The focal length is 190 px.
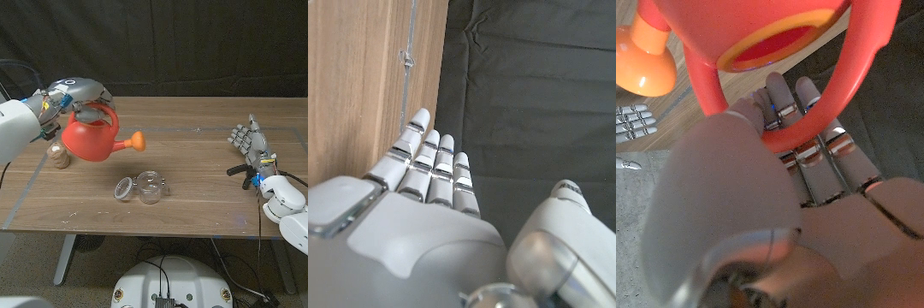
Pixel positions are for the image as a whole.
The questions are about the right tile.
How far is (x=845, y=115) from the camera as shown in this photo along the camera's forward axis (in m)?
0.606

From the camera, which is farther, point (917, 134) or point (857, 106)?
point (857, 106)

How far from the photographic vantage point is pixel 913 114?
19.82 inches

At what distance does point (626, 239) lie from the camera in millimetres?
814

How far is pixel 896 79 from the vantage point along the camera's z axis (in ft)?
1.699

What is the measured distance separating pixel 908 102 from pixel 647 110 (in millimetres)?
686

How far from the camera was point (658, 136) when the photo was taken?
34.44 inches

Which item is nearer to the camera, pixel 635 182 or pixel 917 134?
pixel 917 134

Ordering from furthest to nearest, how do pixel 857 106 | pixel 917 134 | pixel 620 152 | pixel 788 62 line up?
pixel 620 152
pixel 788 62
pixel 857 106
pixel 917 134

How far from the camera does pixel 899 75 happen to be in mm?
513

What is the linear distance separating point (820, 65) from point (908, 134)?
0.332 meters

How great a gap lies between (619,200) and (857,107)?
1.008 meters

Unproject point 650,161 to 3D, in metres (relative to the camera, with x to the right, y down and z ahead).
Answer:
(-0.607, 0.040, 0.994)

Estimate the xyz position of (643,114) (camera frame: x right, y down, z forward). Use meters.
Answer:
(-0.310, -0.089, 0.484)

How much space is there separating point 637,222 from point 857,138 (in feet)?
3.146

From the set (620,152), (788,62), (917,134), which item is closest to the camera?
(917,134)

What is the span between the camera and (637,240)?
84.0 centimetres

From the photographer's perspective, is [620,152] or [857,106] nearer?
[857,106]

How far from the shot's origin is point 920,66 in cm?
48.6

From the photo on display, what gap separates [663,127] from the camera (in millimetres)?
810

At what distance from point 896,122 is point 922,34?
20.8cm

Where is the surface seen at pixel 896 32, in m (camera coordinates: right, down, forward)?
(0.344, -0.300, 0.509)

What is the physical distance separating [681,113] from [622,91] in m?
0.231
